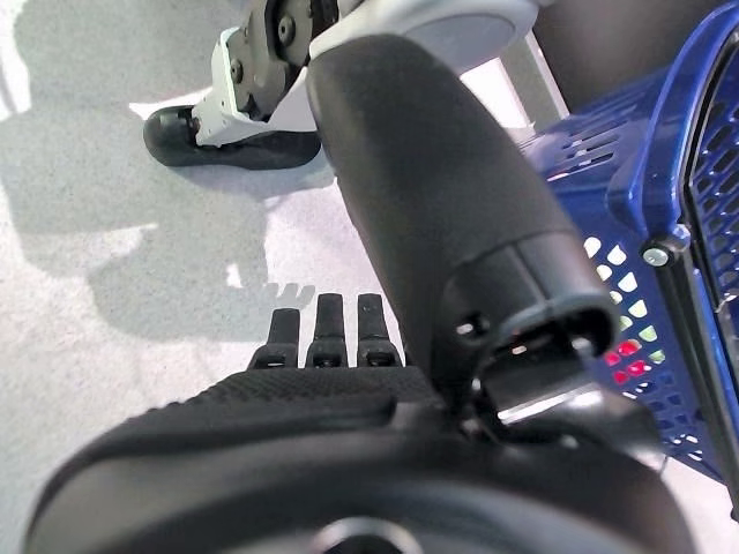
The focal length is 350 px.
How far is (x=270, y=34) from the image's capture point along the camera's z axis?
20.4 cm

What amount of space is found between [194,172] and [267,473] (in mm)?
419

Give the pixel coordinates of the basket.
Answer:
(681, 195)

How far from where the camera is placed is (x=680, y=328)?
0.692ft

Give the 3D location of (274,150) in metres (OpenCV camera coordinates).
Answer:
(-0.105, -0.139, 0.409)

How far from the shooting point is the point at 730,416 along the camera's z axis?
22.0cm

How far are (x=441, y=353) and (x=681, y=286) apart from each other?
8.76 inches

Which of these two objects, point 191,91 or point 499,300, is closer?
point 499,300

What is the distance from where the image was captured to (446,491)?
0.144 feet

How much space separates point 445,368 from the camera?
0.052 metres

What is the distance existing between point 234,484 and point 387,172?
50mm

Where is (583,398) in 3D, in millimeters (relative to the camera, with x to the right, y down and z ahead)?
(31, 18, 50)

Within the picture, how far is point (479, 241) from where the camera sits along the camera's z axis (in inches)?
1.85

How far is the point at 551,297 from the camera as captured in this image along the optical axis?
1.72 inches

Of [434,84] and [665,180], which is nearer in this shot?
[434,84]

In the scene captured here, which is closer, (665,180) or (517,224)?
(517,224)

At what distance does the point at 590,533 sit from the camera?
41 millimetres

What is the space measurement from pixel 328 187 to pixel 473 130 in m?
0.421
